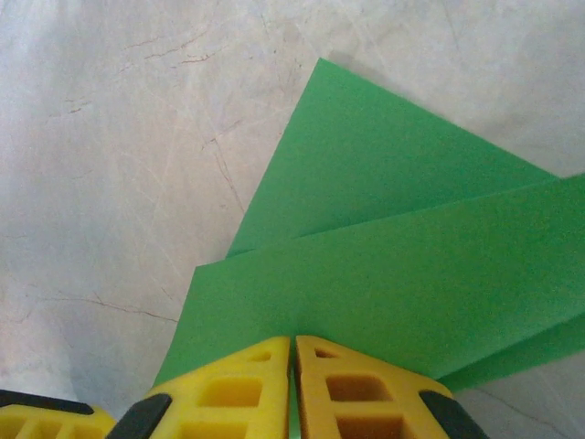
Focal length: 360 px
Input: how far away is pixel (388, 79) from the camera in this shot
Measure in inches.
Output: Seen from the camera, pixel (388, 79) lies at a depth of 3.0 in.
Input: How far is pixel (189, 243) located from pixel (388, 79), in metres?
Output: Measured point to point, pixel (189, 243) and pixel (388, 79) are 0.076 m apart.
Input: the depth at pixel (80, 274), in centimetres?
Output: Looking through the camera, pixel (80, 274) is about 15.6 cm away.
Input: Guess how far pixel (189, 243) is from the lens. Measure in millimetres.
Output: From where the picture was taken, pixel (189, 243) is about 115 mm away.
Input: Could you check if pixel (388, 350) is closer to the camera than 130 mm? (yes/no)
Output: yes
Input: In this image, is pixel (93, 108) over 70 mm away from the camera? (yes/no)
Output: yes
